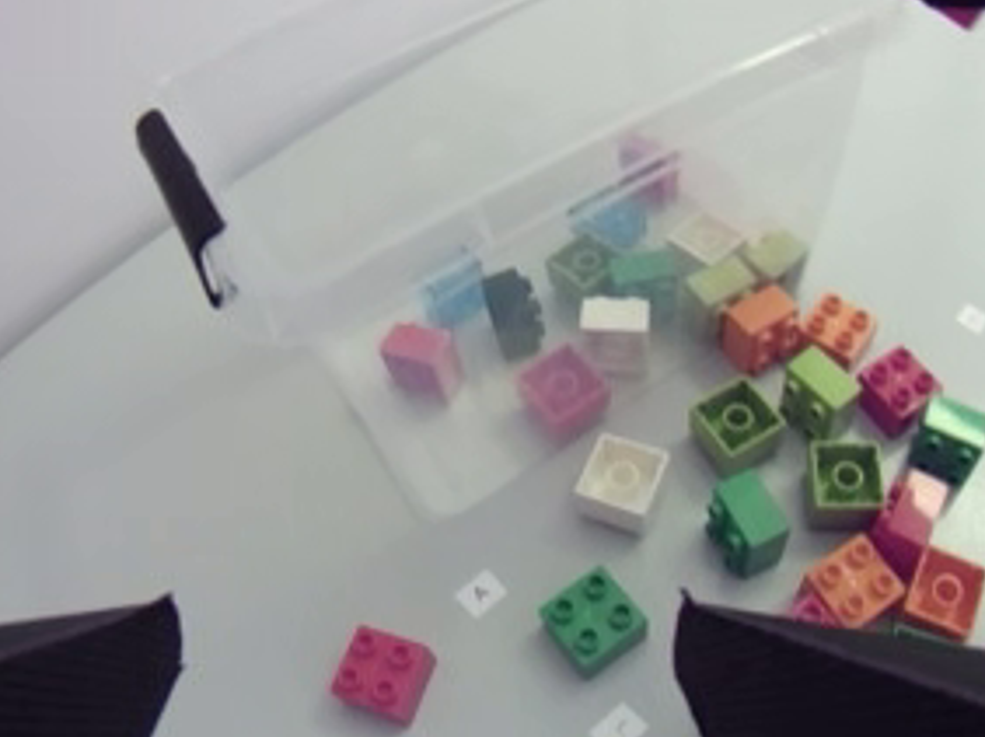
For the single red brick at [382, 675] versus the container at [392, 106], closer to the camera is the single red brick.
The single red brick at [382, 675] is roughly 37 millimeters across.
